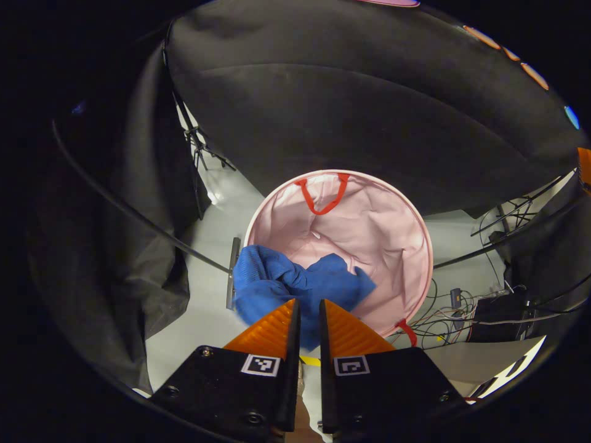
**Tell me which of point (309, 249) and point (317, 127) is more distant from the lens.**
point (309, 249)

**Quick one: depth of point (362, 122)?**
about 15.7 inches

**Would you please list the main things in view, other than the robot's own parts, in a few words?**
Pink hamper, blue cloth, cables, pale floor

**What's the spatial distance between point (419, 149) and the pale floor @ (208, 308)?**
about 34.4 inches

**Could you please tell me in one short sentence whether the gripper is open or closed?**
The gripper is slightly open, with a narrow gap between its fingers.

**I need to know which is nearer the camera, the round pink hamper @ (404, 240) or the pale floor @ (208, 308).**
the round pink hamper

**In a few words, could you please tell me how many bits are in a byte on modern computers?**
Eight bits

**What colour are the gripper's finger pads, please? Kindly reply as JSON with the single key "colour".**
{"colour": "orange"}

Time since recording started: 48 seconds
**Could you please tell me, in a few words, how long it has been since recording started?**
48 seconds

